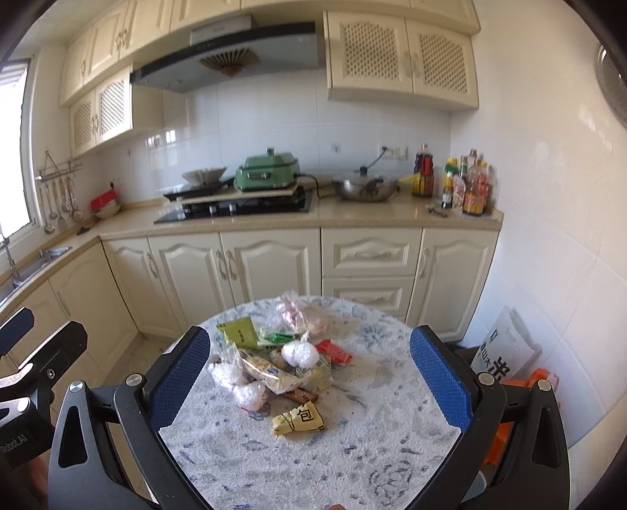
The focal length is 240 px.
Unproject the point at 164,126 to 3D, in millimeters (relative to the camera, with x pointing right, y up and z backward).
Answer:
(-939, 858, -1218)

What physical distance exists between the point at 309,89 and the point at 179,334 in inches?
62.17

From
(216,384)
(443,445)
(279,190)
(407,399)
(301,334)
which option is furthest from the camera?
(279,190)

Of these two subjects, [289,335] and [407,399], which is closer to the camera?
[407,399]

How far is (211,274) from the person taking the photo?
39.77 inches

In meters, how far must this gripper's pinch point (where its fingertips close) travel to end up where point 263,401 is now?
0.26

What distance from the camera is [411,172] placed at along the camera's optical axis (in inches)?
50.19

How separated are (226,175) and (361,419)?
139.6 cm

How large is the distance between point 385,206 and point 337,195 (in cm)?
26.9

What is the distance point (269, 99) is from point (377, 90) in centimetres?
62.3

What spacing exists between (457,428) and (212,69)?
154.0 cm

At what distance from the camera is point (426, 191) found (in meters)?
1.13

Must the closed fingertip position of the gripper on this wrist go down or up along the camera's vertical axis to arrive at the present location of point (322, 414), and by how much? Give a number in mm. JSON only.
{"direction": "down", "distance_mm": 197}

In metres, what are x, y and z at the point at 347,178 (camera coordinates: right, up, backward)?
(0.177, 0.351, -1.030)

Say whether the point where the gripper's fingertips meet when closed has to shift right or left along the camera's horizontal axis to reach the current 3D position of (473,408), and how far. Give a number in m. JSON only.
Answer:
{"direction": "right", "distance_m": 0.054}

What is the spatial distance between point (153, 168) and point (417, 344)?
1790 millimetres

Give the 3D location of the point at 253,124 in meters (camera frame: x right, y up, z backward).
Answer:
(-0.313, 0.767, -1.220)

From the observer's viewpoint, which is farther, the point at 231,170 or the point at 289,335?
the point at 231,170

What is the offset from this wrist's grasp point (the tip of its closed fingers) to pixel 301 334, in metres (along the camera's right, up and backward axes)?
(-0.012, -0.102, -0.299)

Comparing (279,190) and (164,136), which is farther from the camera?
(164,136)

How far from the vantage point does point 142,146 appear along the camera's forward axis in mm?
1272

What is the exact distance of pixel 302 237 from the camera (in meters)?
0.91

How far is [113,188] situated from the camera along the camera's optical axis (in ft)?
4.60

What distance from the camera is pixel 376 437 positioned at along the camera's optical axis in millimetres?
263

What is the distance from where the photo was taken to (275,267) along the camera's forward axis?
0.97 metres

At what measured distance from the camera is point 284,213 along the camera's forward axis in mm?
943

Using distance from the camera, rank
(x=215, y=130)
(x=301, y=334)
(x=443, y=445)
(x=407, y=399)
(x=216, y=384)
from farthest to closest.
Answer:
(x=215, y=130) → (x=301, y=334) → (x=216, y=384) → (x=407, y=399) → (x=443, y=445)
